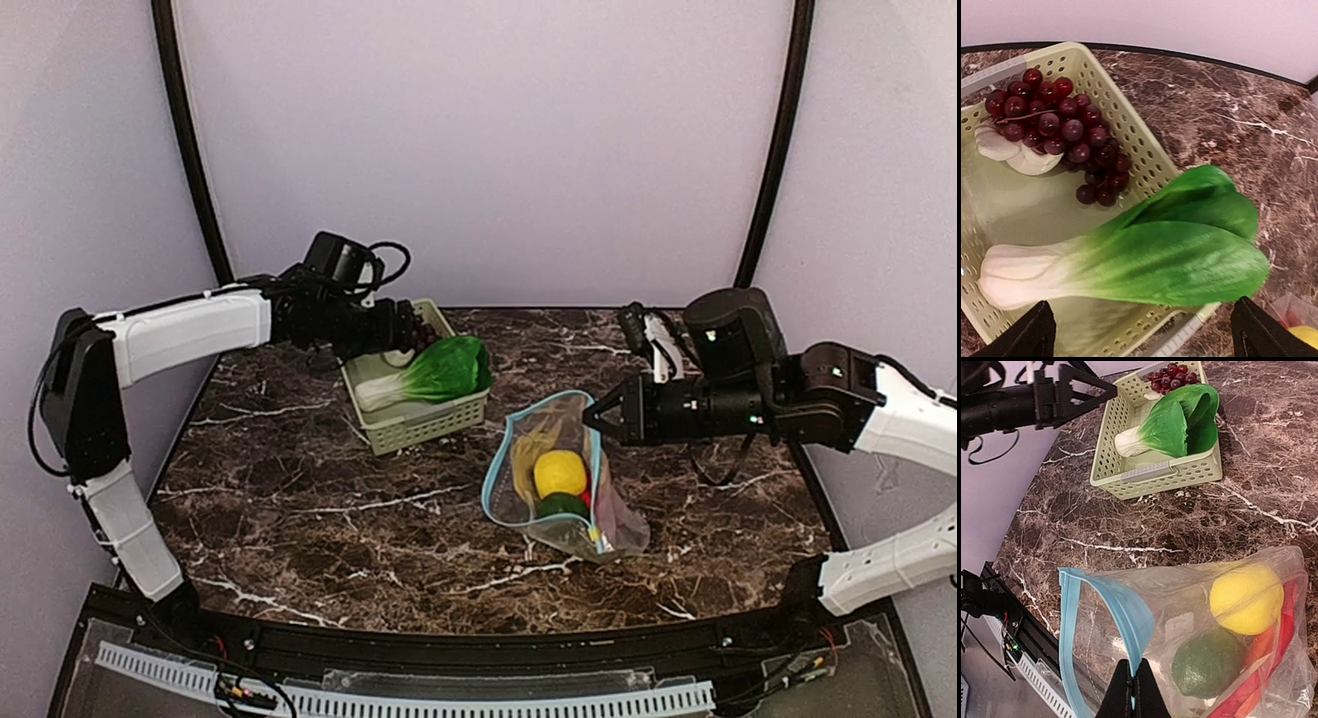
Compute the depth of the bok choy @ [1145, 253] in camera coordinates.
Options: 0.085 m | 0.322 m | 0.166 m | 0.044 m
0.166 m
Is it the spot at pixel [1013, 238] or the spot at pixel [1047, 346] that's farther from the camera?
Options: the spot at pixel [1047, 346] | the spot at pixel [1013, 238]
the spot at pixel [1013, 238]
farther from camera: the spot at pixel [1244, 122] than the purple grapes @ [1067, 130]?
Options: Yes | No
Yes
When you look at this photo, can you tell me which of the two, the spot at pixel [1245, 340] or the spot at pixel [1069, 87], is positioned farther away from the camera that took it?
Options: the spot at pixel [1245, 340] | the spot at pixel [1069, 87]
the spot at pixel [1069, 87]
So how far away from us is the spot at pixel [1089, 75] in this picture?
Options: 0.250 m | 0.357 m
0.250 m
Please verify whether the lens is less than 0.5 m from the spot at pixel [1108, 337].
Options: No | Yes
Yes
